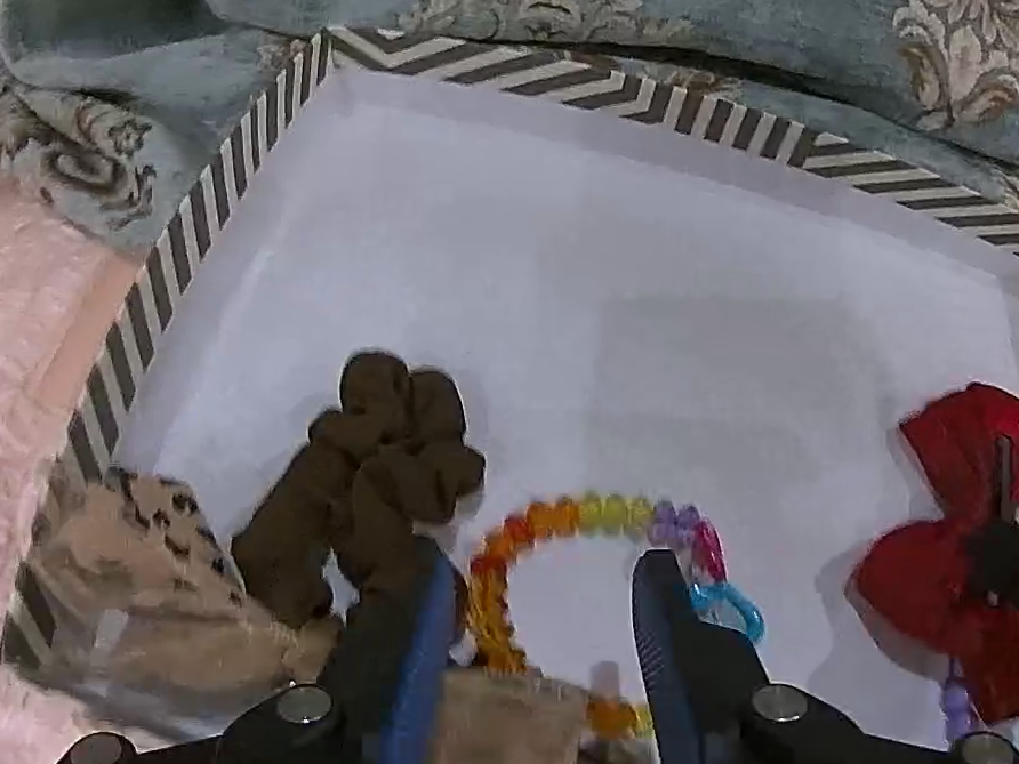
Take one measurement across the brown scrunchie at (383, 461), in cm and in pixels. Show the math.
Real size ≈ 3.5 cm
Edge pixels: (297, 454), (417, 532)
Size in pixels = √((417 − 297)² + (532 − 454)²) = 143 px
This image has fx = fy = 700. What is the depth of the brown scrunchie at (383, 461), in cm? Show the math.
Depth = focal length × real size ÷ size in pixels = 700 × 3.5 ÷ 143 = 17.1 cm
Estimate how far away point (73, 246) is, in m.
0.209
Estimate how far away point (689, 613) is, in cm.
10.4
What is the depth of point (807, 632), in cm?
17.4
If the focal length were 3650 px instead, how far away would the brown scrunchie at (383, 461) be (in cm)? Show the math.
Depth = focal length × real size ÷ size in pixels = 3650 × 3.5 ÷ 143 = 89.3 cm
